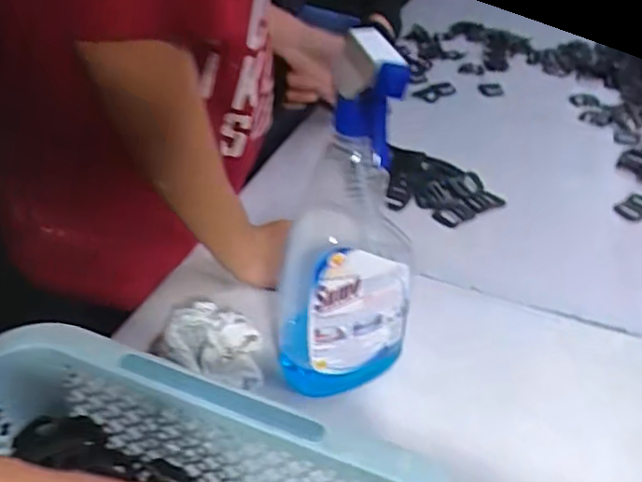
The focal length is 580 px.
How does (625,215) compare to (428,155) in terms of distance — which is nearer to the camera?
(625,215)

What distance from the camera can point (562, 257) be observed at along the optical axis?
0.588 meters

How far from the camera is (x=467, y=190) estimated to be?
0.679 m

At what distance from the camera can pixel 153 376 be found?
331mm

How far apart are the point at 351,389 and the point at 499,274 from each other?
0.656 feet

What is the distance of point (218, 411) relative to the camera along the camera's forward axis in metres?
0.315

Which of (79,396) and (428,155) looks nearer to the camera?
(79,396)

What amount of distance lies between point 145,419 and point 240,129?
1.050 feet

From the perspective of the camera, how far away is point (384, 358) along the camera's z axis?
18.50 inches

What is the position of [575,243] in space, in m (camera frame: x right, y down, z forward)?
(0.264, 0.002, 0.601)

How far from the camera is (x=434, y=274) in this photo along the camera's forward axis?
56.8 centimetres

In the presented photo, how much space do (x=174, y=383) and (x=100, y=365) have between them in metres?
0.048

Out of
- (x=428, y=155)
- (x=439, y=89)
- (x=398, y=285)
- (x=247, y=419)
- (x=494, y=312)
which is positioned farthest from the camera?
(x=439, y=89)

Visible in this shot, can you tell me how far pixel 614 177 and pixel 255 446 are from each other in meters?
0.582

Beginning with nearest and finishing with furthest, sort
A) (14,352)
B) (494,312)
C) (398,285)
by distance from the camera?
1. (14,352)
2. (398,285)
3. (494,312)

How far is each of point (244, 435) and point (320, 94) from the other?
1.706 feet

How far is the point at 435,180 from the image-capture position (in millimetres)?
684

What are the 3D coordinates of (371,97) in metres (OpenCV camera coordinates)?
(0.027, -0.076, 0.306)

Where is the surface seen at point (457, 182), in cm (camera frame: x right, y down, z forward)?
(16.2, -6.9, 68.7)

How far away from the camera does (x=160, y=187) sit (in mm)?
471

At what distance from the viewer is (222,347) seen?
0.462 meters

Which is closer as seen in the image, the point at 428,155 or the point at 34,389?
the point at 34,389

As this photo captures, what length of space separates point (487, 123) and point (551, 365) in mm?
442
